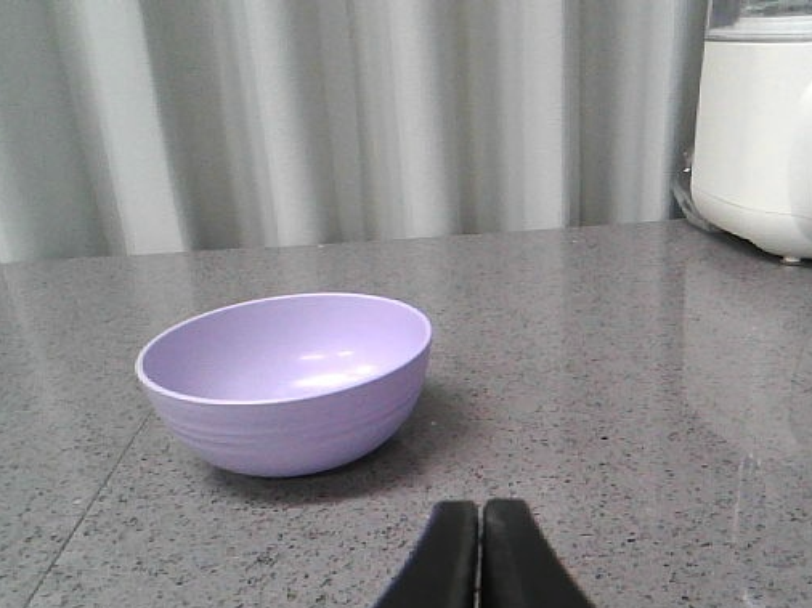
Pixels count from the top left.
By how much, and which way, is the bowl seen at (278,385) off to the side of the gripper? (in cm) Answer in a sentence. It comes to 10.5 cm left.
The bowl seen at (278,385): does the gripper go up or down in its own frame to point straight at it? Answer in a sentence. It's down.
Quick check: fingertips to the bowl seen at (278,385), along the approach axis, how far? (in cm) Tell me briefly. About 28.8 cm along the axis.
